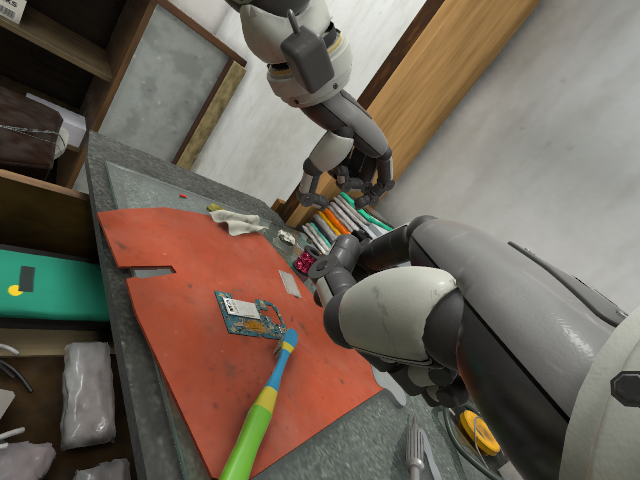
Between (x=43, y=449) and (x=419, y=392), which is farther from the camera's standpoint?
(x=43, y=449)

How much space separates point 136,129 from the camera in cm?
115.2

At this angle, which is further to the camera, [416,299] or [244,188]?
[244,188]

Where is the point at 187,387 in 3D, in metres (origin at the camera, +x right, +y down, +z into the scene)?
(-0.074, 0.082, 0.181)

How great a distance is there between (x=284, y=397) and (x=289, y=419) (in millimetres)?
15

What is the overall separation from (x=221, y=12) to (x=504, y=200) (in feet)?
4.890

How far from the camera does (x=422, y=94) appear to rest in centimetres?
53.5

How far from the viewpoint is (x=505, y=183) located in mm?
507

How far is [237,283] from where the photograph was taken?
11.59 inches

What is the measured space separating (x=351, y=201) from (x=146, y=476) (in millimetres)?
460

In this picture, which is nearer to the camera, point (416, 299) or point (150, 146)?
point (416, 299)

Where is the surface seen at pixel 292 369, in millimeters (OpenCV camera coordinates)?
(-21, 98, 247)

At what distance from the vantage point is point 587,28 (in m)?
0.483

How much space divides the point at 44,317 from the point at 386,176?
334 millimetres

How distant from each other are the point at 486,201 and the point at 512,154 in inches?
3.21

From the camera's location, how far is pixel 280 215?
54.7cm

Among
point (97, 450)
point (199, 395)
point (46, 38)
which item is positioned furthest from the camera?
point (46, 38)

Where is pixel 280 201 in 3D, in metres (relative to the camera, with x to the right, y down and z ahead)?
(-0.066, -0.065, 0.548)

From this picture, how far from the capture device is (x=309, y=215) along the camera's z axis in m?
0.578

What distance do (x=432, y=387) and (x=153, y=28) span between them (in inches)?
49.73

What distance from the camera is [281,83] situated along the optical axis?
22.8 cm

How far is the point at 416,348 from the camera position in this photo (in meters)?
0.076

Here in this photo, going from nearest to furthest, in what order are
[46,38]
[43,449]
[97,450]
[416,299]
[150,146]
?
[416,299], [43,449], [97,450], [46,38], [150,146]
